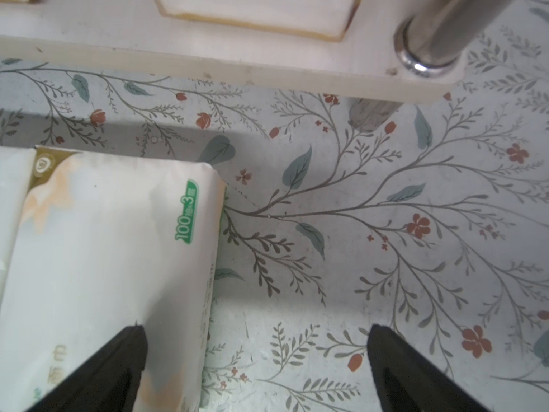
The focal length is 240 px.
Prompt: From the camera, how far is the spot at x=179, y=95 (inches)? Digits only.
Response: 7

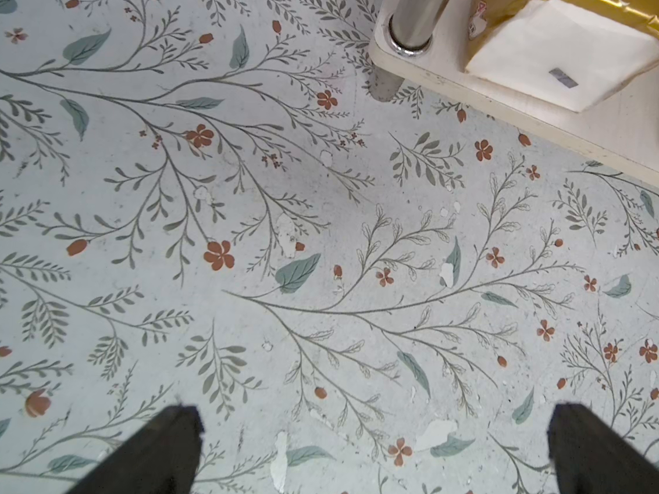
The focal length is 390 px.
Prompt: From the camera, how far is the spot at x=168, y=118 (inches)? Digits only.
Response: 10

